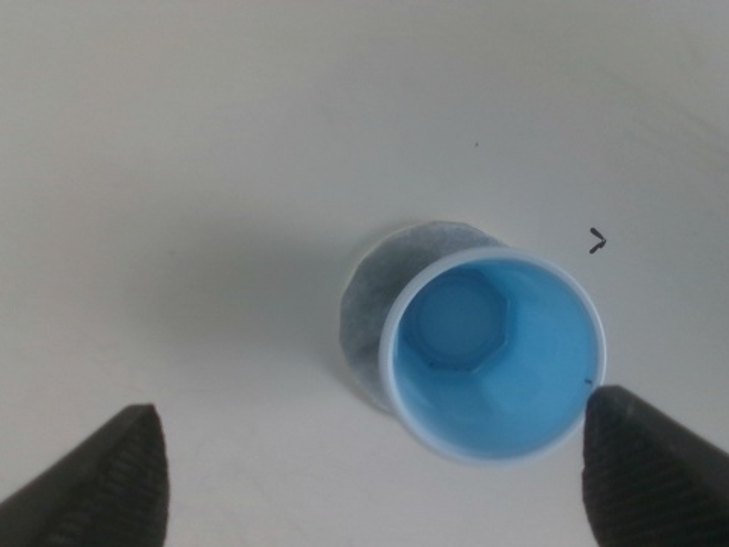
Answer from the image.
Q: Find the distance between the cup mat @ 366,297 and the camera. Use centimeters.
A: 28.4cm
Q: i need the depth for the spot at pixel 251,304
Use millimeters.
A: 286mm
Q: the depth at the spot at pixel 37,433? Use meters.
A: 0.287m
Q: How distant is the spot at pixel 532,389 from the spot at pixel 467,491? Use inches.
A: 2.2in
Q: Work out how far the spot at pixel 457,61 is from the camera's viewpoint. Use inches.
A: 11.0in
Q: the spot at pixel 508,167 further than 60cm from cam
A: no
